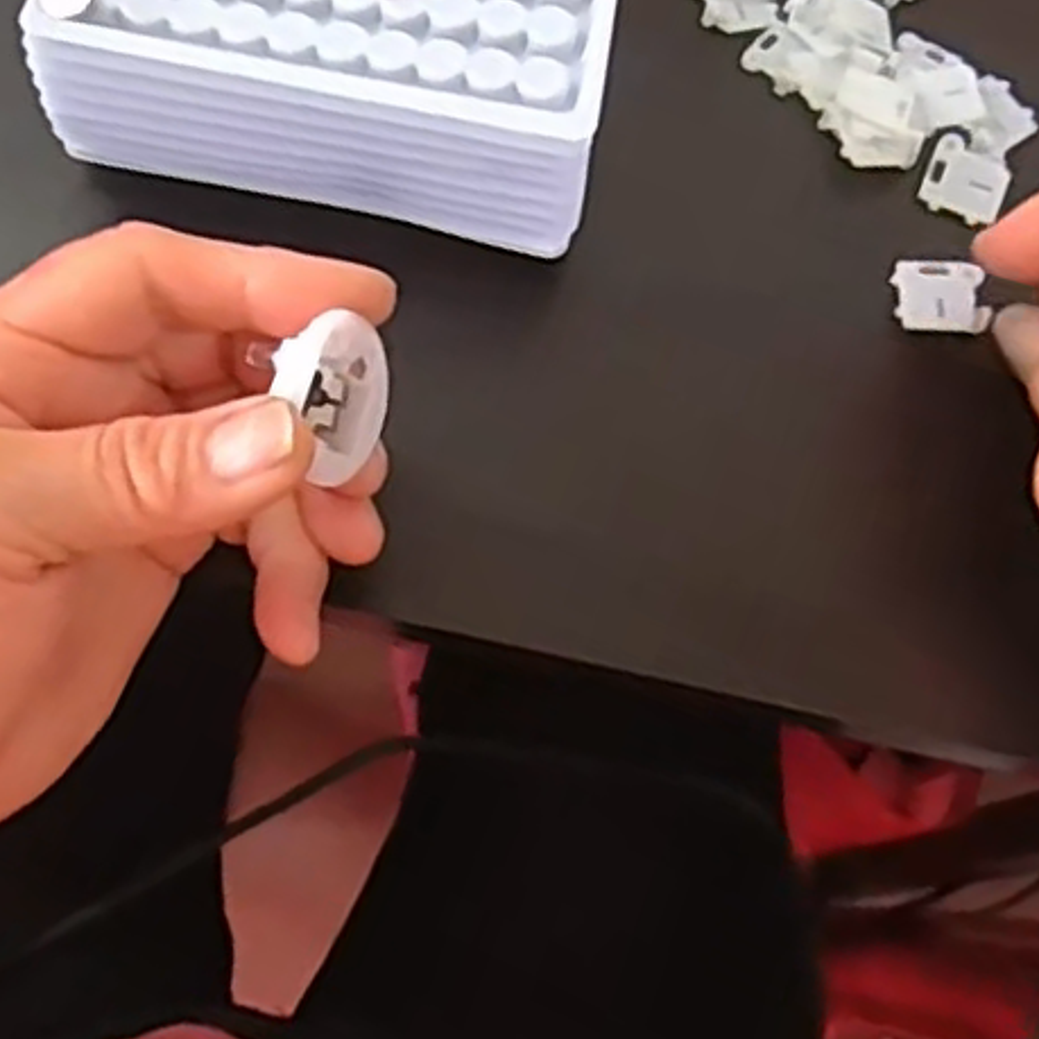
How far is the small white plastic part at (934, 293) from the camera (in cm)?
32.4
